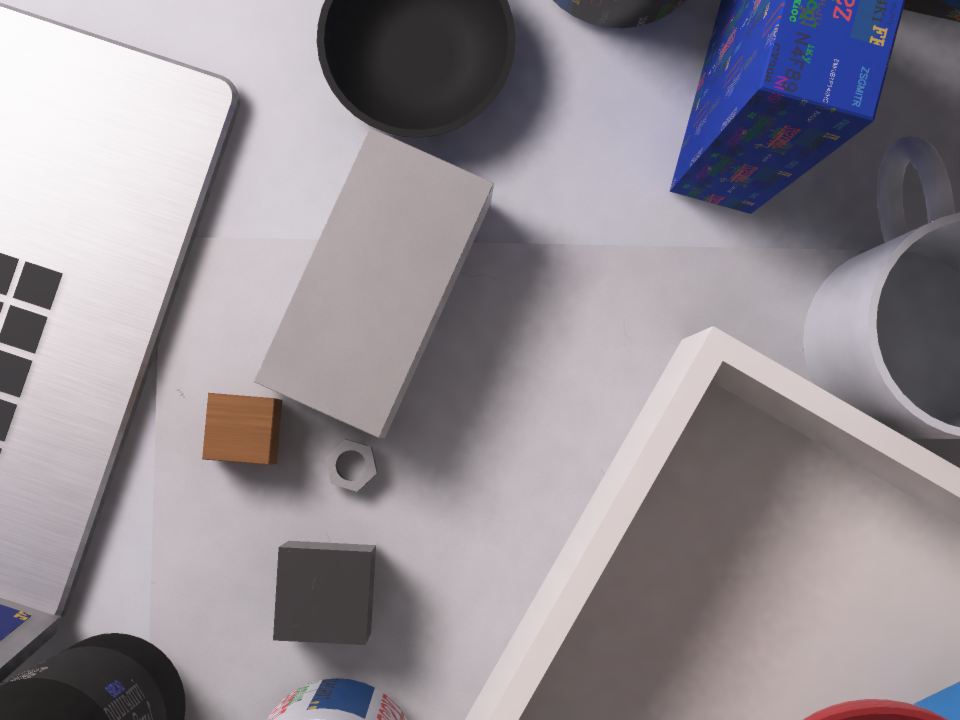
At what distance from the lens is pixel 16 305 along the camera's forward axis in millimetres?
606

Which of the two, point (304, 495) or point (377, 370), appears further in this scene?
point (304, 495)

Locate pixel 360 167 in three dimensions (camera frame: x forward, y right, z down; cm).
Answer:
(57.4, -4.7, -7.5)

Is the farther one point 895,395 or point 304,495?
point 304,495

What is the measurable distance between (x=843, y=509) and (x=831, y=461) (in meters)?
0.021

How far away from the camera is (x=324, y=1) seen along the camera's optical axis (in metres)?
0.600

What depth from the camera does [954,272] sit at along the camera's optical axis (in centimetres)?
62.1

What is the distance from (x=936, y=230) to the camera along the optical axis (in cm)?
55.0

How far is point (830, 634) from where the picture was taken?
61.3cm

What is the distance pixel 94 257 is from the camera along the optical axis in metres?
0.608

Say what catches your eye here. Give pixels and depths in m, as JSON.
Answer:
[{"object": "mug", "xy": [902, 309], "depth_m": 0.620}, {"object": "cube", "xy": [324, 592], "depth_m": 0.577}]

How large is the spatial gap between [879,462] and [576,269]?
0.147 meters

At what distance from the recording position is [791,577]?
61.4 cm

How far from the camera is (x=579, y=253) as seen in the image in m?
0.623

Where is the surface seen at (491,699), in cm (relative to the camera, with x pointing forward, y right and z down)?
(56.3, 0.4, 13.0)

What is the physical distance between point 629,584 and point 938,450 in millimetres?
143

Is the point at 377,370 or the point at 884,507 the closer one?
the point at 377,370

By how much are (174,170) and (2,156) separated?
0.071m
